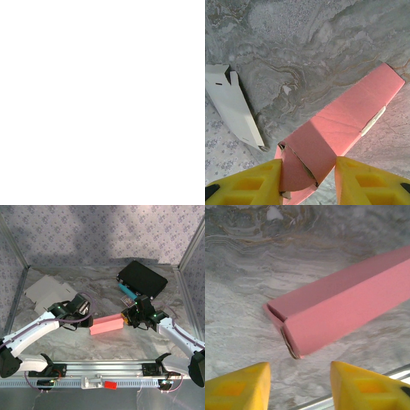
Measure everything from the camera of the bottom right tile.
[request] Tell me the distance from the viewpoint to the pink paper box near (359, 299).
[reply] 12.1 centimeters.
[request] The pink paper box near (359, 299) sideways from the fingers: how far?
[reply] Right by 4.3 centimeters.
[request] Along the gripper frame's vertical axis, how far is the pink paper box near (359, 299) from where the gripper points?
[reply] Up by 2.5 centimeters.
